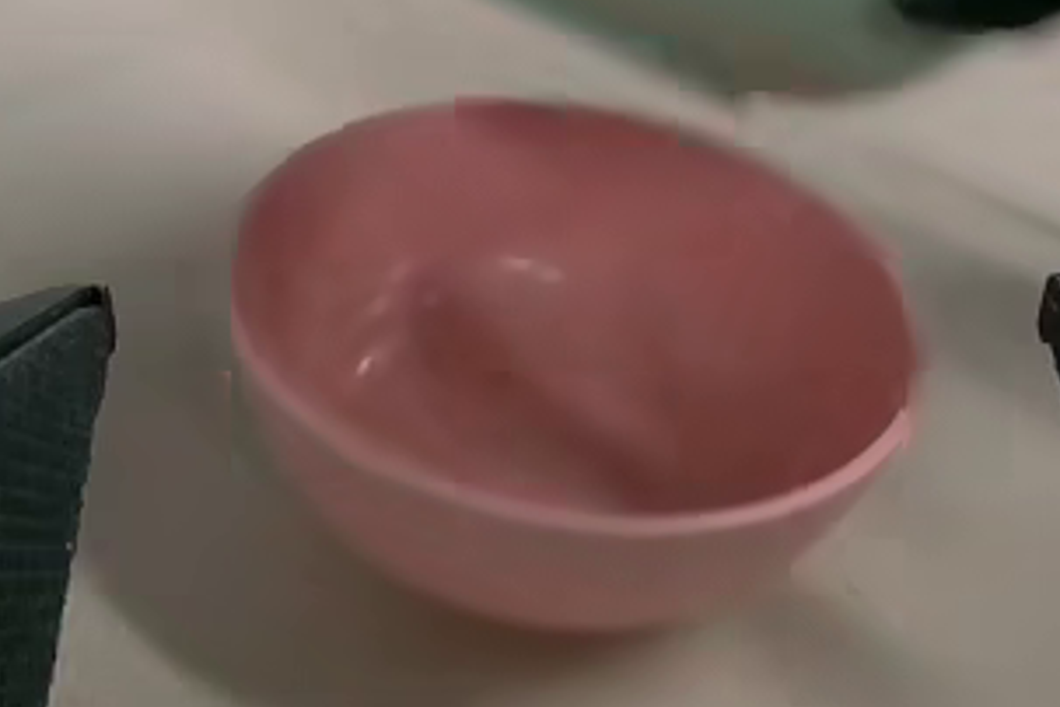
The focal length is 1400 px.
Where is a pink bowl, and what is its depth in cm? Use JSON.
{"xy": [568, 358], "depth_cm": 31.5}
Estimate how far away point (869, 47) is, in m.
0.237
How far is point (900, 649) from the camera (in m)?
0.261
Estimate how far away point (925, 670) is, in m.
0.257
